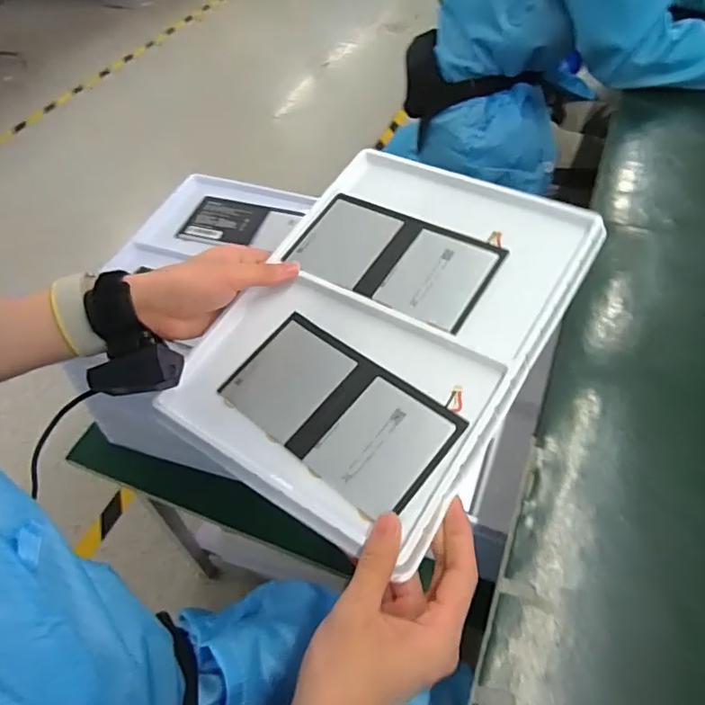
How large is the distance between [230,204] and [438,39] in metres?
0.62

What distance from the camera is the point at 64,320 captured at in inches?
16.44

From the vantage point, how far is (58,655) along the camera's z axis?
0.26m

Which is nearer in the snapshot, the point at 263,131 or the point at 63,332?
the point at 63,332

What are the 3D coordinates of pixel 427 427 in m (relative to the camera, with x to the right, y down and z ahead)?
(0.052, 0.052, 0.373)

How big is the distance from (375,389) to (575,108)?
3.369 ft

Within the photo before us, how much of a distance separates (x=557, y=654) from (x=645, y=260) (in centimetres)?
40.9

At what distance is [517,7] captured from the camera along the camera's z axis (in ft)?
2.84

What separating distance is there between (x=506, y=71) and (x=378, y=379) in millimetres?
809

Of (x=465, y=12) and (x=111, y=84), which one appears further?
(x=111, y=84)

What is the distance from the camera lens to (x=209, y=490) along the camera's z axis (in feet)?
2.18

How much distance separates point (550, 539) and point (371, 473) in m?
0.14

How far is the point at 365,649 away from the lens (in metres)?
0.29

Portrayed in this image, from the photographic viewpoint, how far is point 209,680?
0.40 m

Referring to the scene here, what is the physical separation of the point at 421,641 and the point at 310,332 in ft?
0.78

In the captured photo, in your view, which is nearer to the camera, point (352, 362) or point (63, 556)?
point (63, 556)

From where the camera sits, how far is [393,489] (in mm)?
354

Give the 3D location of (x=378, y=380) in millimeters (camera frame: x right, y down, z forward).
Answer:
(19, 21, 400)

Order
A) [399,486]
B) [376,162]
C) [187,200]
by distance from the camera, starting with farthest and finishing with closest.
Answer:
[187,200]
[376,162]
[399,486]

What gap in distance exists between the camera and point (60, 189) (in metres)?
2.23

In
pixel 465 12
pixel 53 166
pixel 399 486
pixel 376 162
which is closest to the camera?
pixel 399 486

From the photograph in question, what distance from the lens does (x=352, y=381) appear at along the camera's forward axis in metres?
0.41

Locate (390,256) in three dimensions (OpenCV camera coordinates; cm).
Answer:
(3.3, -8.2, 45.9)
